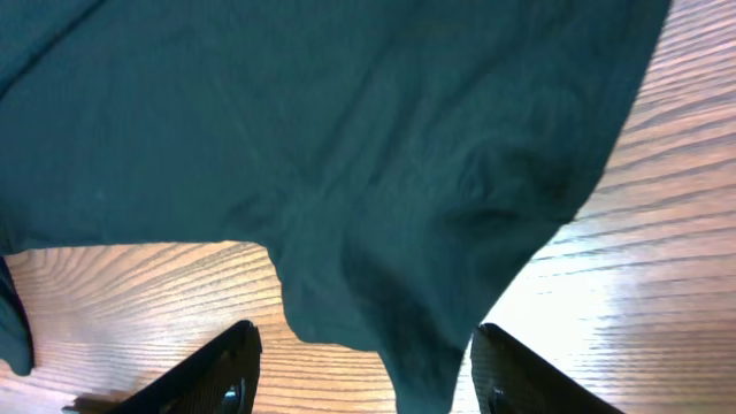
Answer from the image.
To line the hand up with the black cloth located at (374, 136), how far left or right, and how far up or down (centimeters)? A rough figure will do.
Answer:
Right 0 cm; up 2 cm
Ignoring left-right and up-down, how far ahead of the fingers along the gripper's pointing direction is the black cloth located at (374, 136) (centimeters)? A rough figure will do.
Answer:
Around 14 cm
